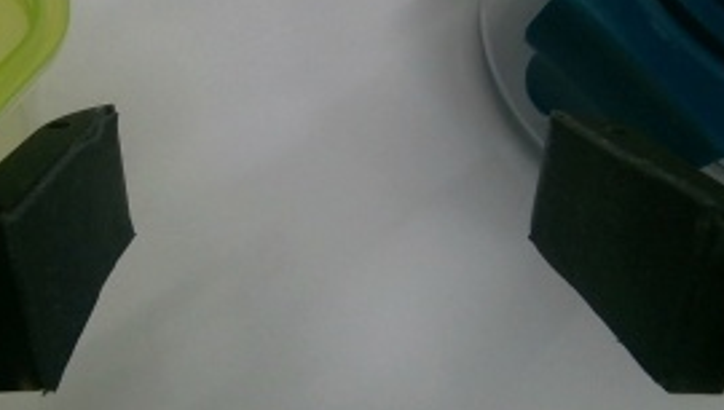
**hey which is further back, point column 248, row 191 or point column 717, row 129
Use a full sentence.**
Depth comparison of point column 248, row 191 and point column 717, row 129: the farther is point column 248, row 191.

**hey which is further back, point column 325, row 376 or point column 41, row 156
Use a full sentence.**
Depth comparison of point column 325, row 376 and point column 41, row 156: the farther is point column 325, row 376.

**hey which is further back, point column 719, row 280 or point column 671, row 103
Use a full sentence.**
Depth comparison of point column 719, row 280 and point column 671, row 103: the farther is point column 671, row 103.

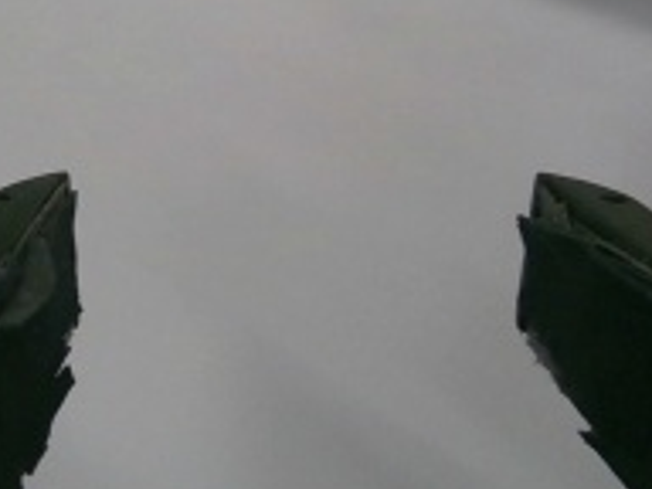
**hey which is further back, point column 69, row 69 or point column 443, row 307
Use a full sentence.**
Depth comparison of point column 69, row 69 and point column 443, row 307: the farther is point column 69, row 69.

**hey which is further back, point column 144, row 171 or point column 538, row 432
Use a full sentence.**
Depth comparison of point column 144, row 171 and point column 538, row 432: the farther is point column 144, row 171.

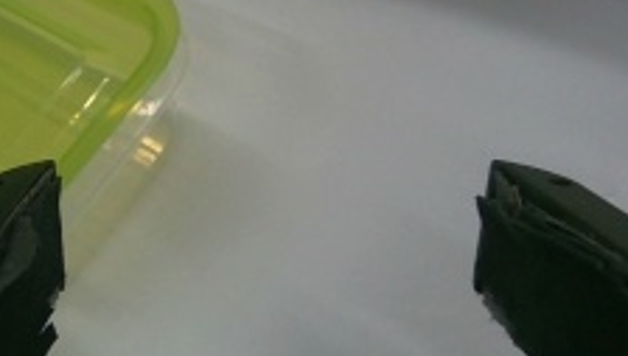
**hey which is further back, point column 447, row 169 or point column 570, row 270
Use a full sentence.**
Depth comparison of point column 447, row 169 and point column 570, row 270: the farther is point column 447, row 169.

